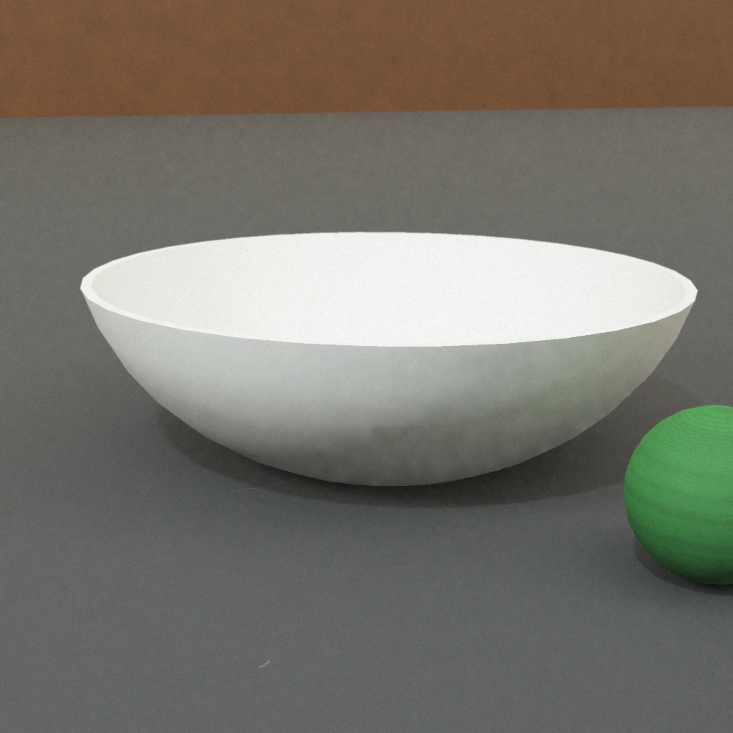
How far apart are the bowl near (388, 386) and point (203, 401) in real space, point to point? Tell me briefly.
It's about 5.2 centimeters.
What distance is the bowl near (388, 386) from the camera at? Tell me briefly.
Depth: 25.9 centimeters.
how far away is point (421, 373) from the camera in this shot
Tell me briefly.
Maybe 25.7 centimeters.
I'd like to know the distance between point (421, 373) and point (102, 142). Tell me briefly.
Just about 161.3 centimeters.
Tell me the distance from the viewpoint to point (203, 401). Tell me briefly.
That's 28.2 centimeters.
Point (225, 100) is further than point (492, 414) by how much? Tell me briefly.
Estimated 262.7 centimeters.
